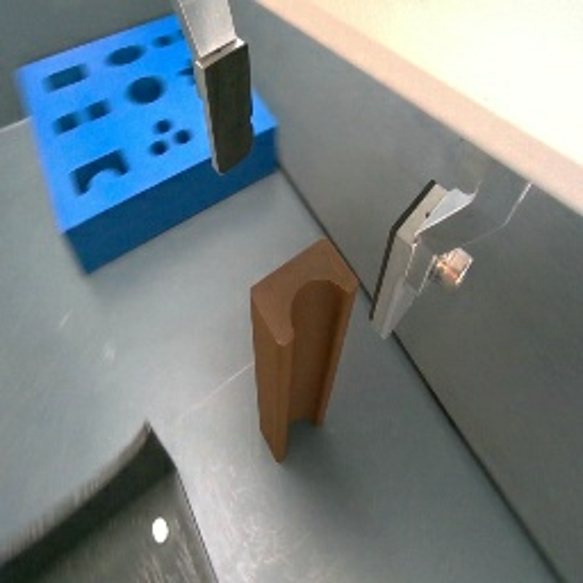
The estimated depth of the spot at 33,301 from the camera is 34.1 centimetres.
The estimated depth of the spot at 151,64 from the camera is 43.1 centimetres.
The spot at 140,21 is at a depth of 48.7 centimetres.
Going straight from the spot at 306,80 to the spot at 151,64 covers 19.2 centimetres.
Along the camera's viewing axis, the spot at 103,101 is 40.0 centimetres out.
